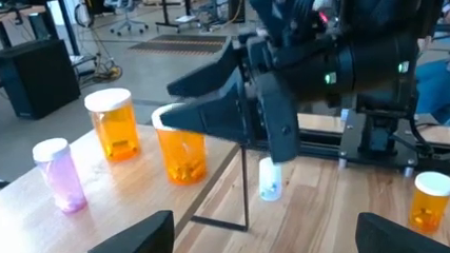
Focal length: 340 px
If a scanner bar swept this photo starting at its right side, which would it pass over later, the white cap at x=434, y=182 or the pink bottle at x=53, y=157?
the pink bottle
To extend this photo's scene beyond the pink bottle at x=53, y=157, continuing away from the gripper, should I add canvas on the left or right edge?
left
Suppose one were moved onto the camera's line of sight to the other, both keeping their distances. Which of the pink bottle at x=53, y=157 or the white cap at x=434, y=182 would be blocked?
the white cap
